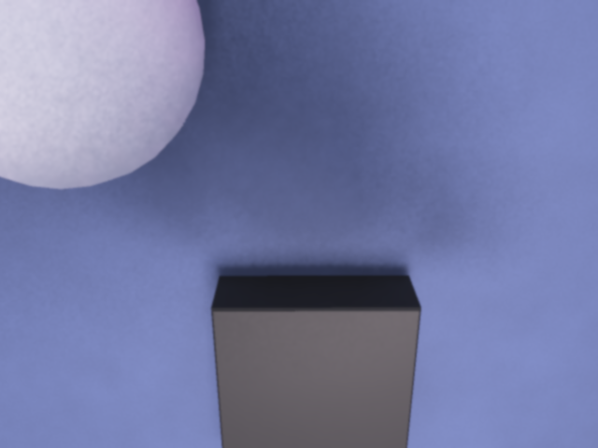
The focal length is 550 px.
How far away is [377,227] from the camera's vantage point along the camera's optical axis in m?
0.182

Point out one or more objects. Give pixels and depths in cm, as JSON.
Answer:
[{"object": "ball", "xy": [49, 82], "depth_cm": 9.9}, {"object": "box", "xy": [315, 360], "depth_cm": 17.7}]

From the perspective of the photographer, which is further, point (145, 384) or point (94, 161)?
point (145, 384)

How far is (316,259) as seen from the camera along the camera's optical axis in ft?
0.614

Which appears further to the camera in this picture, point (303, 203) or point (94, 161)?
point (303, 203)

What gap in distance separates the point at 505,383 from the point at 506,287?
0.041m

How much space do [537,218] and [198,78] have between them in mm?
119

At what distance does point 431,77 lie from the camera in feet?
0.535

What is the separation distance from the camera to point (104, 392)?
21.0cm

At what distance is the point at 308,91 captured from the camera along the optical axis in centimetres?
16.4

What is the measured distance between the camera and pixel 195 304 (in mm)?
194

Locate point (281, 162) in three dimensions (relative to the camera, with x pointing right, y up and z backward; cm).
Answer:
(-0.5, 1.9, -17.3)

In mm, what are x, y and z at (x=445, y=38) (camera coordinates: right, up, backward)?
(42, 53, -159)

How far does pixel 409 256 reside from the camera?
187mm

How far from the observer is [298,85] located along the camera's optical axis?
164mm

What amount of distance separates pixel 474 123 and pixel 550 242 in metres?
0.050
